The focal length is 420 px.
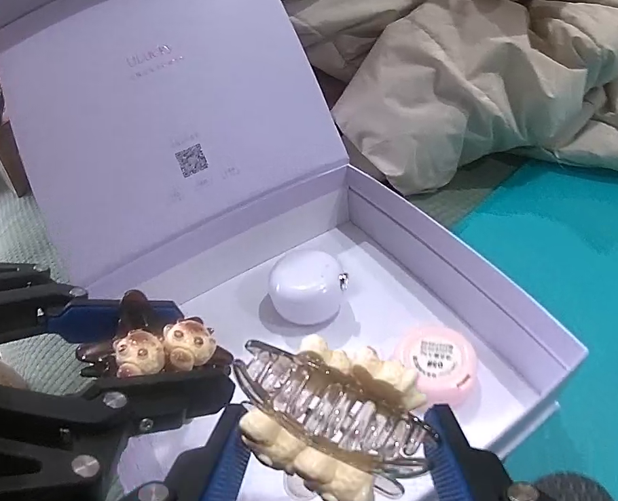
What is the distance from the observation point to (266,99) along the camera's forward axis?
290 mm

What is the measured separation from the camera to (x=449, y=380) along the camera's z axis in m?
0.203

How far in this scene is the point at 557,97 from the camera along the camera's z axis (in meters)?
0.300

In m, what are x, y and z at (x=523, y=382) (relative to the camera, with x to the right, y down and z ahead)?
(0.128, 0.076, 0.216)

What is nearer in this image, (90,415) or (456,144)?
(90,415)

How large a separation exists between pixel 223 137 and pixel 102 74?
0.102 m

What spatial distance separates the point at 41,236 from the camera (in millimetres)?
405

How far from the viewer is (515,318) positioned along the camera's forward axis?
0.211 m

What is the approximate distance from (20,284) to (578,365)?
254 mm

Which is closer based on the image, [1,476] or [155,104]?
[1,476]

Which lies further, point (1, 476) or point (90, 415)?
point (90, 415)

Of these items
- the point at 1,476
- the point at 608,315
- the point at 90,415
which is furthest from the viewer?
the point at 608,315

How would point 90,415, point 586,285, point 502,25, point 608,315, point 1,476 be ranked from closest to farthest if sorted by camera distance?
point 1,476
point 90,415
point 608,315
point 586,285
point 502,25

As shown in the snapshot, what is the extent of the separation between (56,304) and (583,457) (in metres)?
0.277

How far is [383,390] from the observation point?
97mm

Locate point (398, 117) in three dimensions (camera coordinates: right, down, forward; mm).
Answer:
(73, -114, 337)

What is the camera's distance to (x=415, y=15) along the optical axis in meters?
0.331

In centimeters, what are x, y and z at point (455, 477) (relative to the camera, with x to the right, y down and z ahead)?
(3.2, 5.0, 7.8)

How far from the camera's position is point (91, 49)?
9.73 inches

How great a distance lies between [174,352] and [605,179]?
17.81 inches

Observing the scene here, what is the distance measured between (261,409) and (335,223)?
0.253 metres

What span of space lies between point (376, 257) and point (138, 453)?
0.214 m

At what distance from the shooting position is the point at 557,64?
0.976 feet
